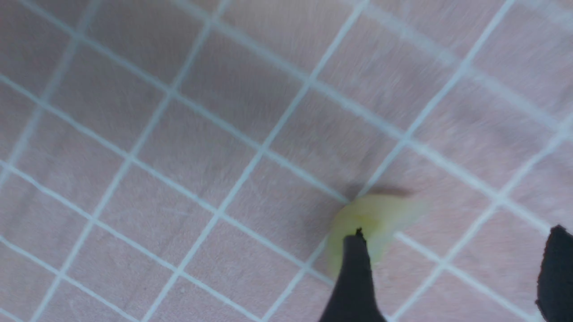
the dumpling at pixel (373, 217) z distance from camera (mm)	186
the spot at pixel (293, 192) range from camera (mm)	188
estimated depth of the spot at pixel (362, 48) (mm)	171
est. distance the dumpling at pixel (373, 217) to the spot at pixel (474, 294) (mm)	60
d(the spot at pixel (289, 307), the spot at pixel (362, 48)) (mm)	128
the spot at pixel (289, 307) camera distance (mm)	202
the spot at pixel (354, 33) to the spot at pixel (394, 285) straight line (mm)	117
